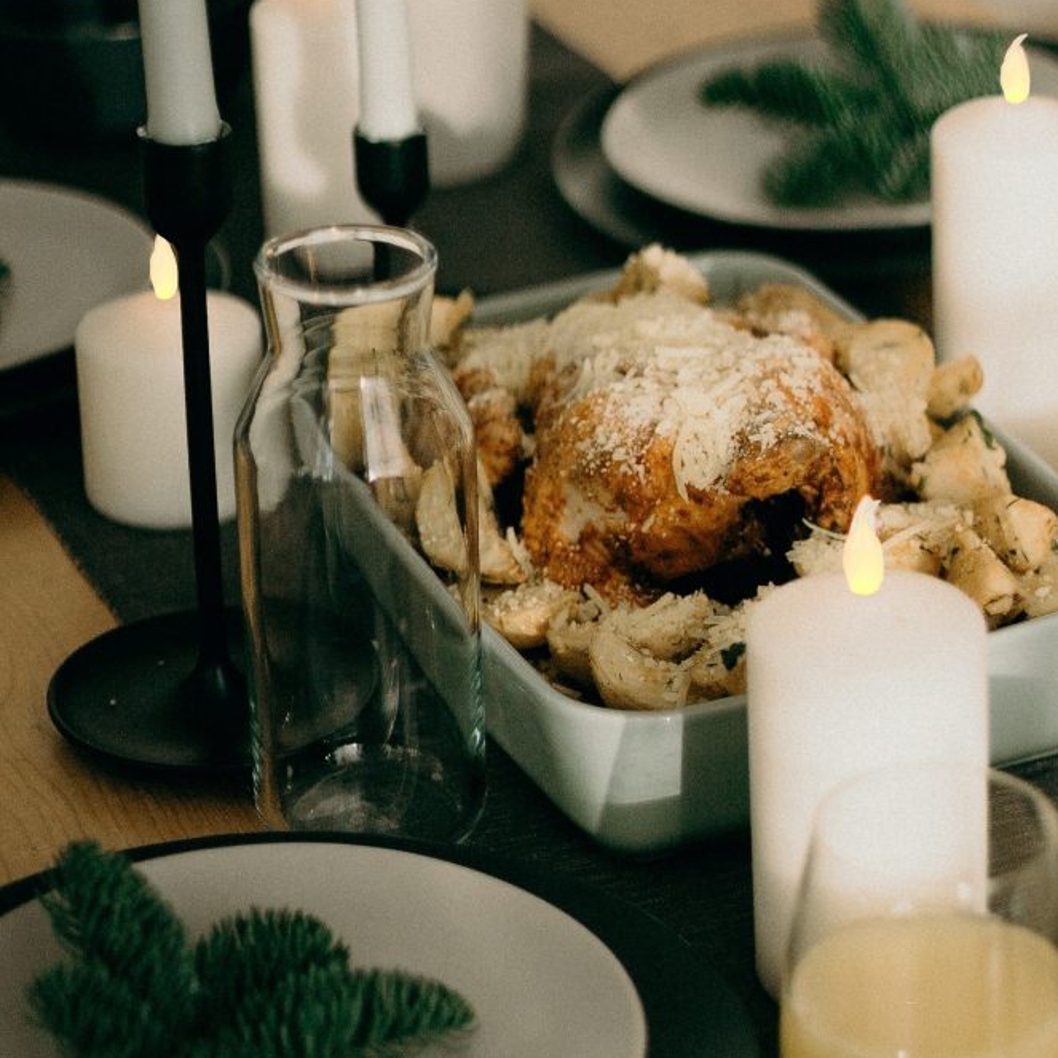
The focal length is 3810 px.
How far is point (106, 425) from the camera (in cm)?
137.1
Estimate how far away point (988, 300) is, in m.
1.347
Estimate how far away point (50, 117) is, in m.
1.672
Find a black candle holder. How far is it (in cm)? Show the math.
Location: (200, 645)
Endpoints: (160, 768), (200, 146)
Apparent span = √((200 - 160)² + (768 - 146)²) = 623 px
Actual span ≈ 20.4 cm
Depth = focal length × actual span / apparent span = 3810 × 20.4 / 623 = 124.8 cm
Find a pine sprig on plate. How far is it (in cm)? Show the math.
Location: (208, 1012)
Endpoints: (27, 993), (466, 1030)
Apparent span = √((466 - 27)² + (1030 - 993)²) = 441 px
Actual span ≈ 11.8 cm
Depth = focal length × actual span / apparent span = 3810 × 11.8 / 441 = 101.9 cm
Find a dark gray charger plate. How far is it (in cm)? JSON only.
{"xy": [872, 252], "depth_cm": 152.8}
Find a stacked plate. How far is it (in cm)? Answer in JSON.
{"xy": [730, 152], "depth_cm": 163.5}
